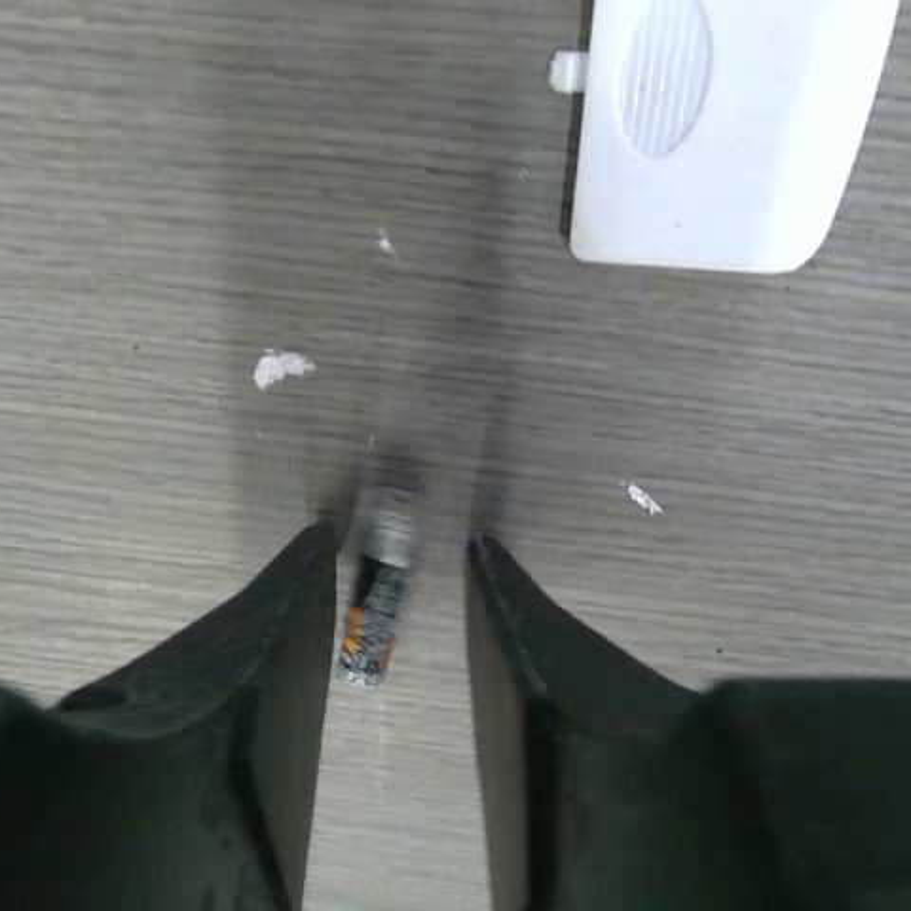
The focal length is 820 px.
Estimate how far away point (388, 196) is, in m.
0.117
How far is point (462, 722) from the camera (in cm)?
17.6
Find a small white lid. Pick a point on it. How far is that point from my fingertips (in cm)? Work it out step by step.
Where the fingertips would meet: pixel (397, 551), depth ≈ 14.9 cm
Small white lid: pixel (725, 84), depth ≈ 10.4 cm
Forward = object depth - fingertip depth = 10.4 - 14.9 = -4.5 cm
Right of the fingertips ≈ 4.3 cm
Down from the fingertips ≈ -6.5 cm
Distance = √(forward² + right² + down²) = √((-4.5)² + 4.3² + (-6.5)²) = 9.0 cm
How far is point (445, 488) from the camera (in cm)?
14.4
